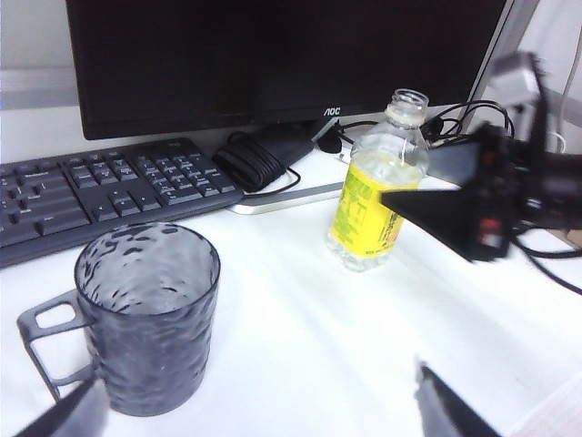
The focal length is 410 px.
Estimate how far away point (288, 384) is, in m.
0.29
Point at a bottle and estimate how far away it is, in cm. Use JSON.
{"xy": [391, 154], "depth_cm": 33.2}
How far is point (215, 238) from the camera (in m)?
0.40
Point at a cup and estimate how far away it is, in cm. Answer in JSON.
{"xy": [142, 300], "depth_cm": 28.3}
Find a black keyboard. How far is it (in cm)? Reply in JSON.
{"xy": [61, 200], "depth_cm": 36.9}
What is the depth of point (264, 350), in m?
0.31
